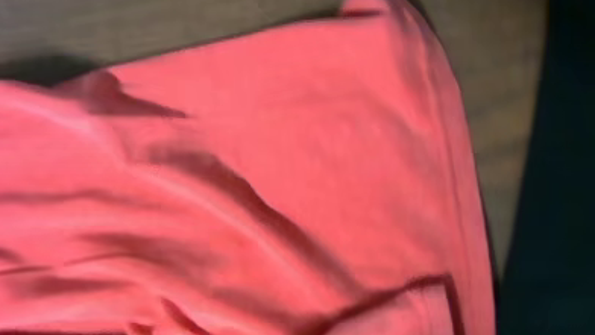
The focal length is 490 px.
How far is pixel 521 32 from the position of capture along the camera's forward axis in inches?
9.91

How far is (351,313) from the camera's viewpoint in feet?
0.91

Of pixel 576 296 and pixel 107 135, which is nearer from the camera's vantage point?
pixel 576 296

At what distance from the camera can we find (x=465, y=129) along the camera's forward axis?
0.853 feet

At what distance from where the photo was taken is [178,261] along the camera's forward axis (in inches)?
12.11

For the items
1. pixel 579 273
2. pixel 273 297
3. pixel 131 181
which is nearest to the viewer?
pixel 579 273

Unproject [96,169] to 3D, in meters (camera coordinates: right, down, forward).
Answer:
(-0.123, 0.002, 0.319)

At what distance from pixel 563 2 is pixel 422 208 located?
0.13 m

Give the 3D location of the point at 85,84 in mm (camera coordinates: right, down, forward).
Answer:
(-130, -51, 324)

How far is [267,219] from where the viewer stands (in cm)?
28.9

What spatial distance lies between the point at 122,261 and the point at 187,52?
135mm

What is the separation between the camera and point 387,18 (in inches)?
10.69

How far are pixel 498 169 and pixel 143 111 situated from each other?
21.0cm

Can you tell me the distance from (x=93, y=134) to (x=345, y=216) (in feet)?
0.54

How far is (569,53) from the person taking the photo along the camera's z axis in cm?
24.1

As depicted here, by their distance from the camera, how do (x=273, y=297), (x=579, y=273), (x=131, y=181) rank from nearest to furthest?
(x=579, y=273) < (x=273, y=297) < (x=131, y=181)

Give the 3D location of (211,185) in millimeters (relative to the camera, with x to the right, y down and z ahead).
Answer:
(-50, 11, 299)

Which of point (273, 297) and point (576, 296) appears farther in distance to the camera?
point (273, 297)

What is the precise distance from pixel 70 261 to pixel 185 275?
80 mm

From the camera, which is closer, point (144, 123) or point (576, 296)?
point (576, 296)

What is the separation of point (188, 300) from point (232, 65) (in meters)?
0.14

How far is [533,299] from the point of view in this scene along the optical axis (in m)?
0.24

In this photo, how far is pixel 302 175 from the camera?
0.28m
